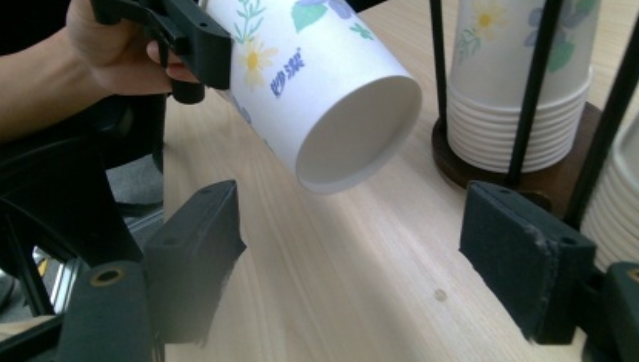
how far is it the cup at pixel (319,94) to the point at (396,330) 125 millimetres.
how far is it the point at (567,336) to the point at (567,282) 13 millimetres.
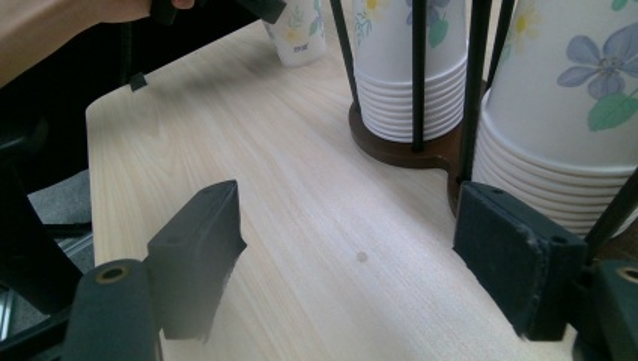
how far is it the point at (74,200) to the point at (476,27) 1637 millimetres.
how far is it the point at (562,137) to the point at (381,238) 102 millimetres.
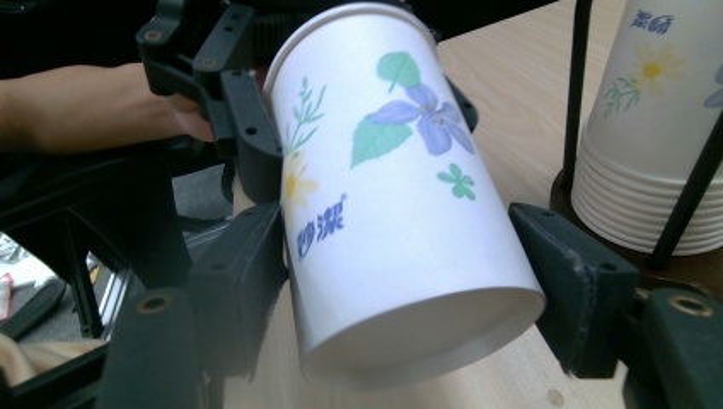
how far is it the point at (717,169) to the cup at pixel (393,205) 144 millimetres.
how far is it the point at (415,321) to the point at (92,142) 365 millimetres.
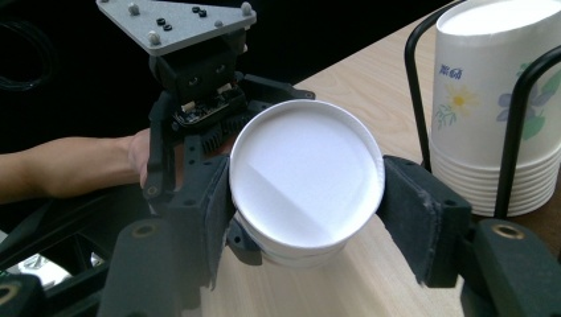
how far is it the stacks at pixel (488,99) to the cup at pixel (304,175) 119 millimetres.
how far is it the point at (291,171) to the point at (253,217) 19 millimetres.
